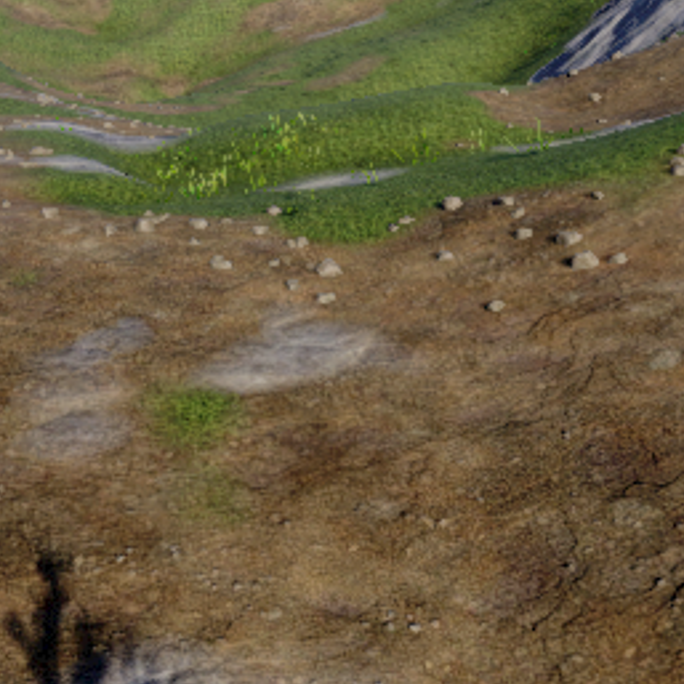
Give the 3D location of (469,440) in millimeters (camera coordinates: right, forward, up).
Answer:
(1102, 8188, -942)

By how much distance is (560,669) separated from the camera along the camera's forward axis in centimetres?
599

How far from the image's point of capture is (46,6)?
193 feet

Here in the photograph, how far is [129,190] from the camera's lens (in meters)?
15.9

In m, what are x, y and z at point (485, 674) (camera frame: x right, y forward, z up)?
(0.95, 6.00, -2.32)

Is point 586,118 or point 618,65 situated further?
point 618,65

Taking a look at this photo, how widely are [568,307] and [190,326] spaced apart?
425 cm

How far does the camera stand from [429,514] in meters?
7.35

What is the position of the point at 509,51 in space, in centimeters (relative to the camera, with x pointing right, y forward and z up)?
(714, 4315, 1311)

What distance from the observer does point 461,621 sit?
638cm

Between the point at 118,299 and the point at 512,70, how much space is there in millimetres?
34019

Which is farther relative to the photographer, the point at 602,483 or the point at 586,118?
the point at 586,118

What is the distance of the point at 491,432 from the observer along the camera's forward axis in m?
8.24

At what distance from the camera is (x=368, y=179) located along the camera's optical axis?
15.6 metres

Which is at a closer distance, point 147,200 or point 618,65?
point 147,200

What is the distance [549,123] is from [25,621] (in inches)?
685

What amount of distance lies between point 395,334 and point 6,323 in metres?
4.69

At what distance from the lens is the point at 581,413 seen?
825 centimetres

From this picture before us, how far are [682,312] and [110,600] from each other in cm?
641

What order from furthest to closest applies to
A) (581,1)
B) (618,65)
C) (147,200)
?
(581,1), (618,65), (147,200)

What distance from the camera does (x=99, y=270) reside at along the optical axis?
1151 cm

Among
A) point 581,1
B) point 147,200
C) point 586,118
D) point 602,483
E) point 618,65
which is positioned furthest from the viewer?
point 581,1

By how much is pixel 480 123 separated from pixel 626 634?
15702 millimetres
